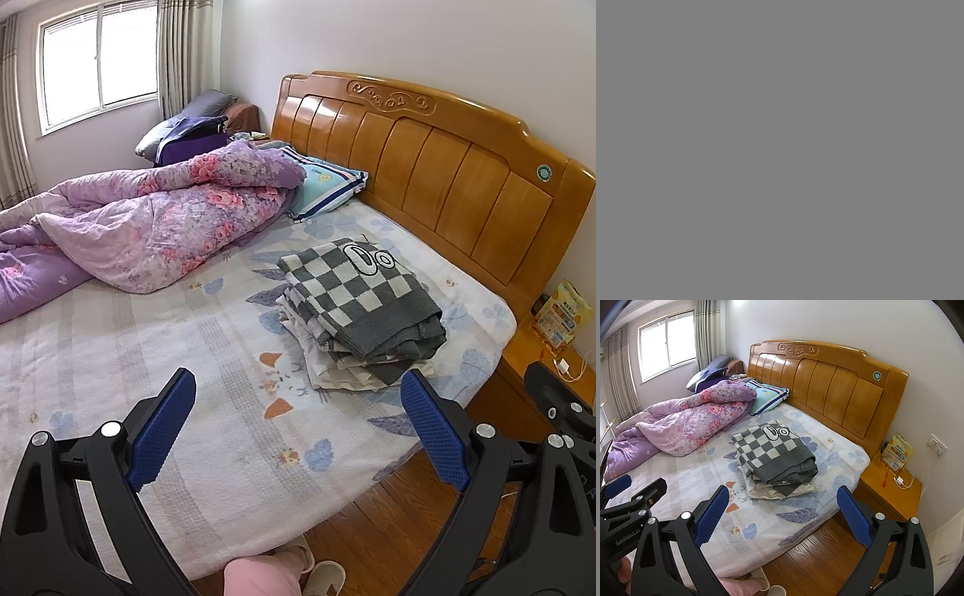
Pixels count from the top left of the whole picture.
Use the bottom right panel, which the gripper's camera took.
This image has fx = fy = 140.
Along the depth axis, the wooden headboard seen at [827, 390] lies beyond the checkered grey-and-white knit sweater seen at [775, 455] by 11 inches.
Along the depth axis, pixel [893, 472] lies beyond the full nightstand seen at [893, 493] by 4 inches.
Along the depth axis, pixel [721, 423] lies beyond pixel [778, 519] by 14 inches.
Along the depth axis, pixel [772, 377] lies beyond pixel [891, 413] by 28 inches.
By my estimate, pixel [852, 485] is 25 inches from the camera.
